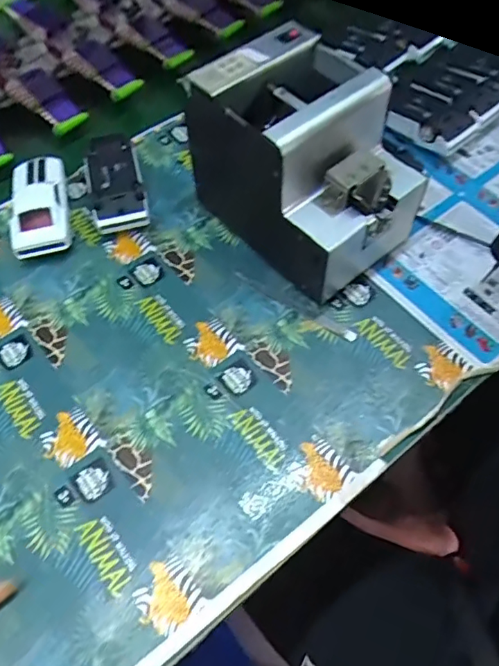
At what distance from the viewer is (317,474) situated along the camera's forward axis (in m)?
0.396

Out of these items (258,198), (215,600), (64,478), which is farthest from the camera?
(258,198)

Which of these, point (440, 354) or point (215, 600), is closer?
point (215, 600)

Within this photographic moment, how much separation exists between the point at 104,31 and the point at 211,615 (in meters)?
0.714

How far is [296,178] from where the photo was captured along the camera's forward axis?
1.407 ft

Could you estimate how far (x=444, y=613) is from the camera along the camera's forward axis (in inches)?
20.13

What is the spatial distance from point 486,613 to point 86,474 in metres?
0.398

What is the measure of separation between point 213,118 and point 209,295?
15.5cm

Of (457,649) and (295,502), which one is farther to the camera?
(457,649)

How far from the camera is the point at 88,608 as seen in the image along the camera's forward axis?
14.01 inches

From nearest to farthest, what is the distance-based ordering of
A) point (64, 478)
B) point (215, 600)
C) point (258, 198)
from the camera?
point (215, 600)
point (64, 478)
point (258, 198)

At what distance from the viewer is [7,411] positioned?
0.432 m

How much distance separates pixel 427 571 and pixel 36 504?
1.356 feet

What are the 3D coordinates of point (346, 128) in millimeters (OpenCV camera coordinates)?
(79, -166, 419)

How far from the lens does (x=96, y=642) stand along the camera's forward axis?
1.135ft

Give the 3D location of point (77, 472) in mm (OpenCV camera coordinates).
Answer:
(-135, 110, 404)

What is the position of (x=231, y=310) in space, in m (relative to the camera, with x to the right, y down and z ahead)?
(-0.017, -0.021, 0.478)

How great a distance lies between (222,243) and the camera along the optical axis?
52.3 centimetres

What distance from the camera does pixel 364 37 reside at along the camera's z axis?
647 millimetres

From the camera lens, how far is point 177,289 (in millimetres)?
494

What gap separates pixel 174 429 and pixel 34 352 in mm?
151

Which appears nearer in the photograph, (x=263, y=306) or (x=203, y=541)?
(x=203, y=541)

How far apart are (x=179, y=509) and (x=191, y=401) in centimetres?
8.7
